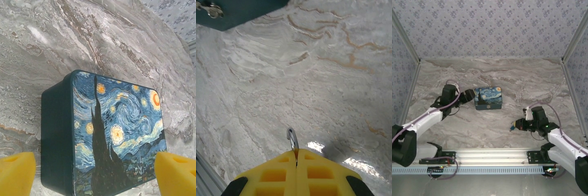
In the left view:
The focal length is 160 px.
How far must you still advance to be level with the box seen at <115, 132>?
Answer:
In the pointing direction, the distance still to close between the jaws and the box seen at <115, 132> is 7.9 centimetres.
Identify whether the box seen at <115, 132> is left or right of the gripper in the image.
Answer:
Measured against the claw, the box seen at <115, 132> lies right.
